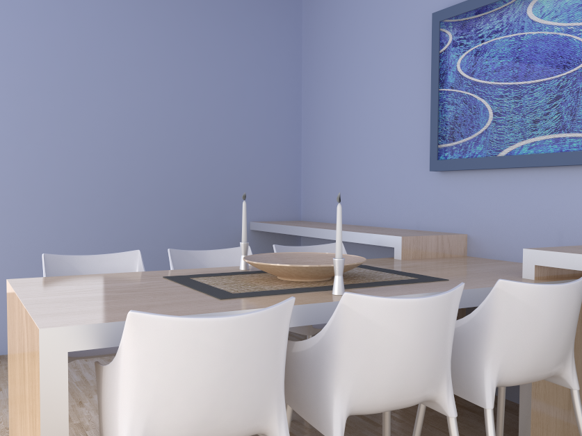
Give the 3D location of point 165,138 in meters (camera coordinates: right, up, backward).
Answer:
(-0.91, 0.58, -4.45)

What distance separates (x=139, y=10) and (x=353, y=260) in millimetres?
2745

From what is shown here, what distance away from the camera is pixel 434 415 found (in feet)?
9.73

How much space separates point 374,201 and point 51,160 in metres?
2.18

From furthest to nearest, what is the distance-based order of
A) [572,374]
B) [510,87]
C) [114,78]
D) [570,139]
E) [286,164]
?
[286,164]
[114,78]
[510,87]
[570,139]
[572,374]

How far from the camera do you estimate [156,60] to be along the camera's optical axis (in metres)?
4.39

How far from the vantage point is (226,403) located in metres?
1.51

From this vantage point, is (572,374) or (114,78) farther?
(114,78)

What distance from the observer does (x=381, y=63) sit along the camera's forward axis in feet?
13.4

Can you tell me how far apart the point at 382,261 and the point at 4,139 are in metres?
2.54

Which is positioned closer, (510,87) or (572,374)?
(572,374)

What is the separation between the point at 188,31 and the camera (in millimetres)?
4500

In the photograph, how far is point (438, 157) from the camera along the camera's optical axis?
3.53 metres

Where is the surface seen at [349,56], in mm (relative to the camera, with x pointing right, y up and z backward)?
(414, 1147, -4400)

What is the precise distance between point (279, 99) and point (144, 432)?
373cm

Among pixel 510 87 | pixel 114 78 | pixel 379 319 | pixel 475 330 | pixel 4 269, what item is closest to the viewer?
pixel 379 319

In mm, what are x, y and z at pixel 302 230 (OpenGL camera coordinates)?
(73, -86, -4103)

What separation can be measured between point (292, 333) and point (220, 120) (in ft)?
5.59

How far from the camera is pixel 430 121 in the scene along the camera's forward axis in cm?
369

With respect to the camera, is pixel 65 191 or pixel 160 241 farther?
pixel 160 241

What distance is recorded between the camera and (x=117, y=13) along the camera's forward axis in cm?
424

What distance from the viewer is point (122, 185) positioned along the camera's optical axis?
4.31m

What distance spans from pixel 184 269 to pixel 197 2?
2.38 metres
